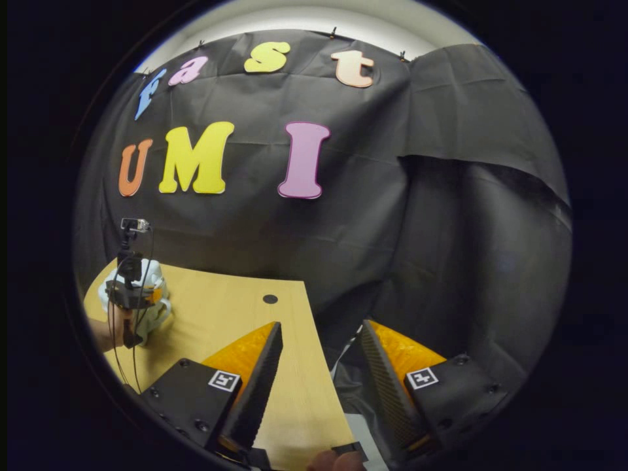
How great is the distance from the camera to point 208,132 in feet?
2.103

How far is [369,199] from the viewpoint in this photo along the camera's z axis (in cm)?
81.8

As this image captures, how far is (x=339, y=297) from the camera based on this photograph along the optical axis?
91.8cm

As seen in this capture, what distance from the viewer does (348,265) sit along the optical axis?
0.877m

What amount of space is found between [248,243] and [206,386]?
0.758 m

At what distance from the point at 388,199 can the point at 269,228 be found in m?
0.485

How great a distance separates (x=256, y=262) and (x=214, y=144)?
0.543 meters

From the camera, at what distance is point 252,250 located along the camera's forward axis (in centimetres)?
79.5

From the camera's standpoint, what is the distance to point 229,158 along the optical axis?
69.0 cm

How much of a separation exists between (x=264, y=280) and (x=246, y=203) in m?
0.349

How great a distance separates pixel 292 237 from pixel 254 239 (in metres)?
0.146

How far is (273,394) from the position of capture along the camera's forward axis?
0.342m

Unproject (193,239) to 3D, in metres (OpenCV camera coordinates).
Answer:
(-0.472, 0.008, 0.748)

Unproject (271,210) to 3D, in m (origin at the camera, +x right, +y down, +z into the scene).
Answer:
(-0.153, -0.103, 0.762)

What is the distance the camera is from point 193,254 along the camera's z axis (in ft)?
2.511

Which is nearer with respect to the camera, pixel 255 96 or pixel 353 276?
pixel 255 96

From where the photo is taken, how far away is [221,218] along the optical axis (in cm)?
74.3

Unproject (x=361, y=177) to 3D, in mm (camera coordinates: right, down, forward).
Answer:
(180, -255, 786)

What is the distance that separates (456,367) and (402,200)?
0.867 meters
